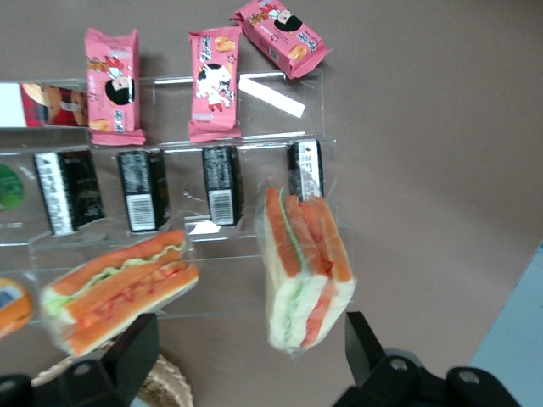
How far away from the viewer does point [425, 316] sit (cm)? 48.0cm
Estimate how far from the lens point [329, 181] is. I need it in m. 0.439m
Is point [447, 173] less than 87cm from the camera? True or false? True
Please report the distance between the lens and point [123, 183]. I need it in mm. 286mm
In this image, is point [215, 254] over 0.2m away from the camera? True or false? True
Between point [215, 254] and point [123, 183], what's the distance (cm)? 19.1cm
